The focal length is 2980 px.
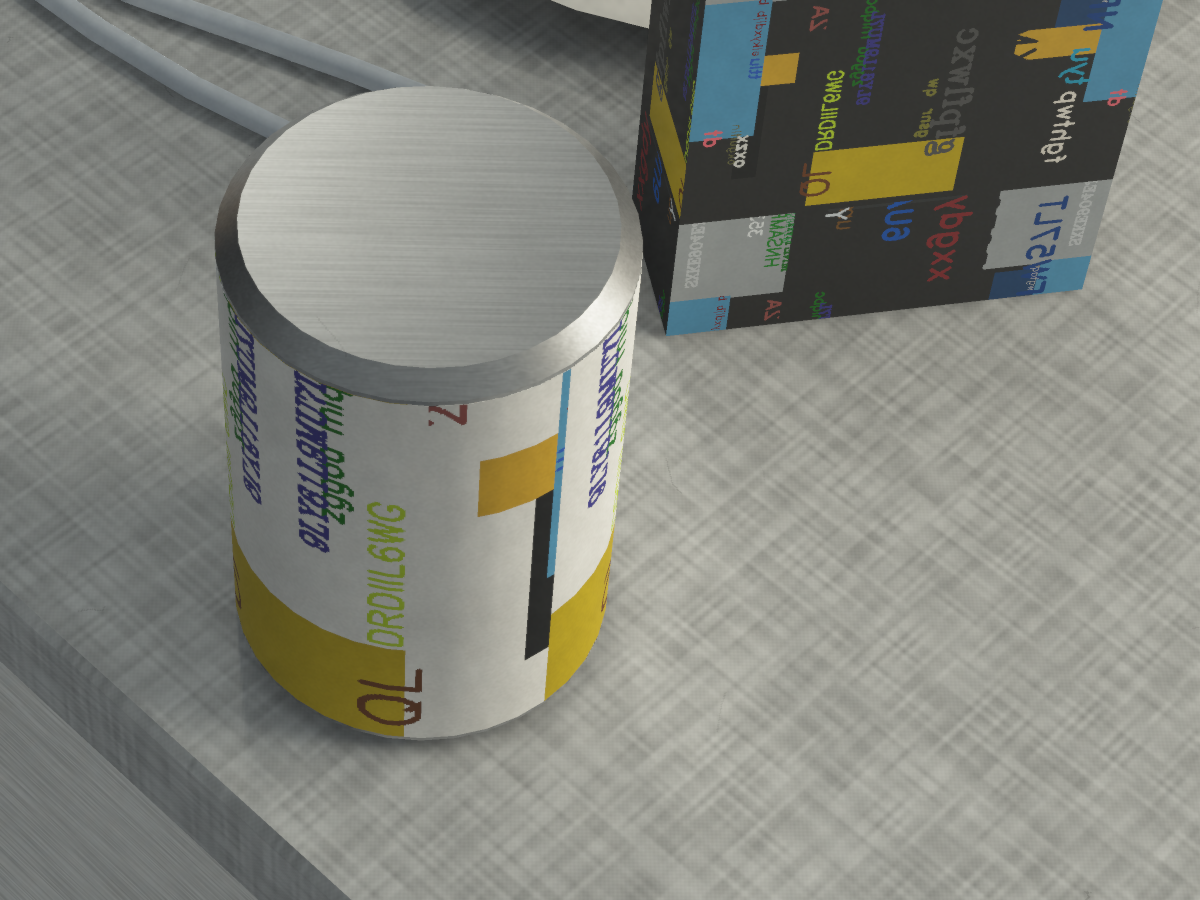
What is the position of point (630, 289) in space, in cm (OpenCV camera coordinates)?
(0.5, -2.7, 51.0)

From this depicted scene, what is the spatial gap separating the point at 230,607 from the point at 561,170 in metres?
0.13

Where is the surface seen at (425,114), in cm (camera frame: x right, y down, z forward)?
(-3.1, -5.9, 52.8)

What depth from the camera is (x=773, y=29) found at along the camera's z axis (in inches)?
22.73

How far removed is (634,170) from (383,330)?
0.622ft

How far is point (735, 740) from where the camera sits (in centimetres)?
58.1

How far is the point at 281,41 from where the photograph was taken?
687 mm

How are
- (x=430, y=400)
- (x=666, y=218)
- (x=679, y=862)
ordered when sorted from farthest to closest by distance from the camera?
(x=666, y=218) → (x=679, y=862) → (x=430, y=400)

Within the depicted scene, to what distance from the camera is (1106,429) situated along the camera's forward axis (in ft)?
2.09

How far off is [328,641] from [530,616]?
0.04m

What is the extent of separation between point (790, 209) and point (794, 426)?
4.7 cm

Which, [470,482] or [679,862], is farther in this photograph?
[679,862]

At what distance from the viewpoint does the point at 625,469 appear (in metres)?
0.62

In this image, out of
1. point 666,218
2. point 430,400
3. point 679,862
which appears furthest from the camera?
point 666,218

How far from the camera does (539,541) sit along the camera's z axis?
1.750 feet

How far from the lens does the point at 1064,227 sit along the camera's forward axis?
0.64 metres

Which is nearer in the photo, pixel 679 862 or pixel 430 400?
pixel 430 400

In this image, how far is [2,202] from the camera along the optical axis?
658mm

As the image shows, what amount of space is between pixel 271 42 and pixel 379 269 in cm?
19.7

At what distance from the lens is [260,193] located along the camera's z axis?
0.51 meters

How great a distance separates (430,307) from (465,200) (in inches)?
1.00

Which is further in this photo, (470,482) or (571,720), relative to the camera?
(571,720)

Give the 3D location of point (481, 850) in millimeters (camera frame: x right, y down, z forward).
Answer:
(-22, 76, 562)
